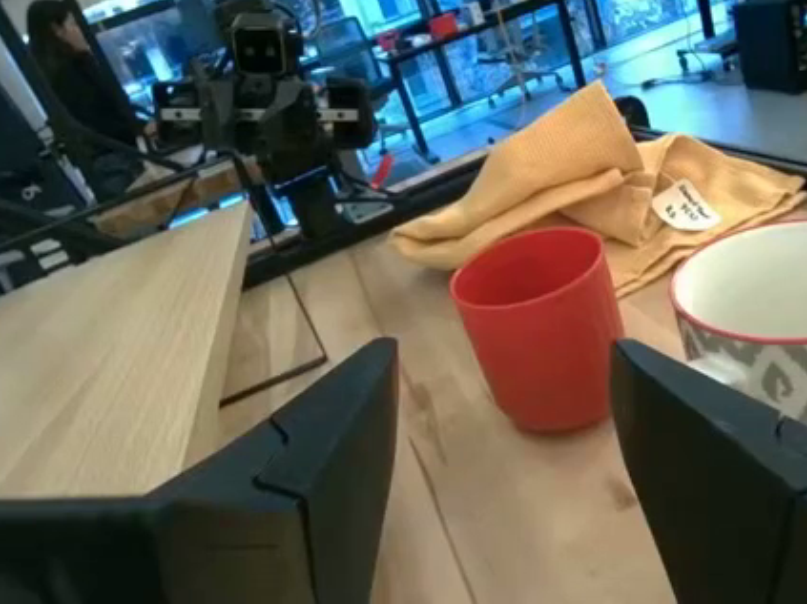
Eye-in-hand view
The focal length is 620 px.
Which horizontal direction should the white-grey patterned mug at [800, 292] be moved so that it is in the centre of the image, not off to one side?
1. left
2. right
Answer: 1
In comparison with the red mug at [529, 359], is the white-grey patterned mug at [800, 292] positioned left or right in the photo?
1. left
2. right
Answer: 2
